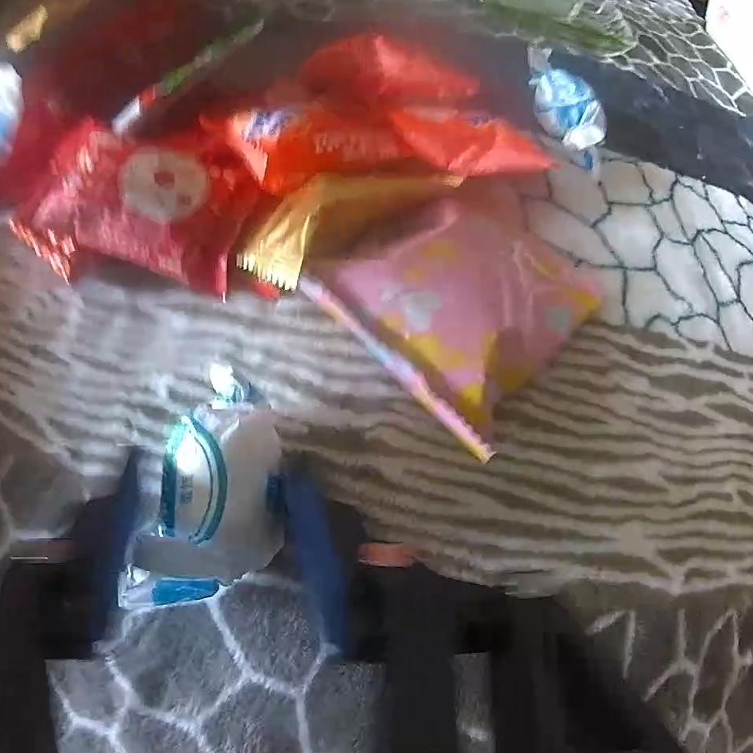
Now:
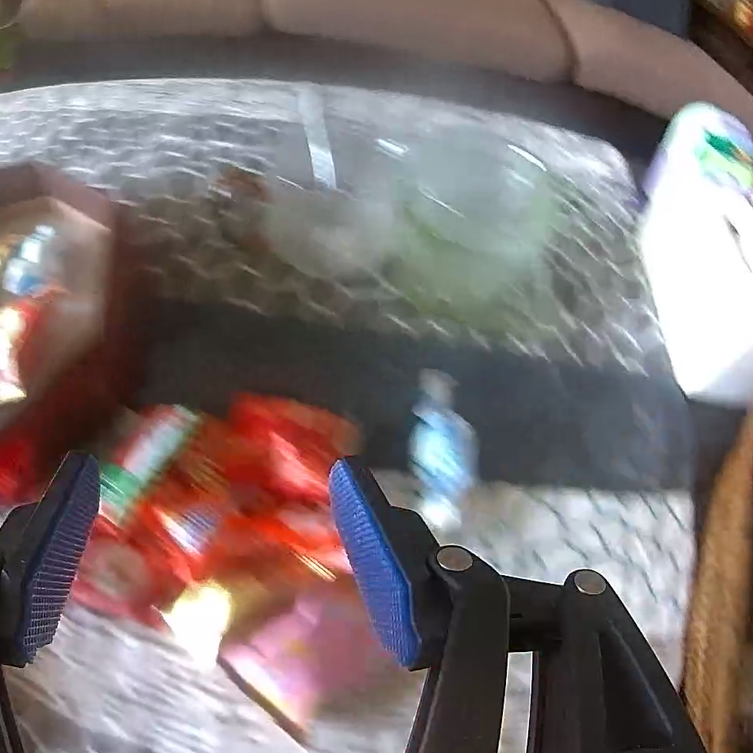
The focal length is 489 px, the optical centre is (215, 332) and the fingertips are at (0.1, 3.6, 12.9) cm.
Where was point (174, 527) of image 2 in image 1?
[251, 127]
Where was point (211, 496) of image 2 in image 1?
[299, 98]
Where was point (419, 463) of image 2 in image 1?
[543, 112]
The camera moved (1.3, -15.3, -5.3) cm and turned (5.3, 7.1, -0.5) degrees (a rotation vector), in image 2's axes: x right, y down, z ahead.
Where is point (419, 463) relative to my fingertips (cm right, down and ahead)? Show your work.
Match in image 1: (543, 112)
Lens distortion: too large to triangulate
Depth ≈ 24.7 cm
Right of the camera ≈ 11.3 cm
Down from the camera ≈ 7.2 cm
Offset = (right, down, depth) - fingertips = (11.3, 7.2, 24.7) - (0.1, 3.6, 12.9) = (11.2, 3.6, 11.8) cm
Is that point where the fingertips would close? no
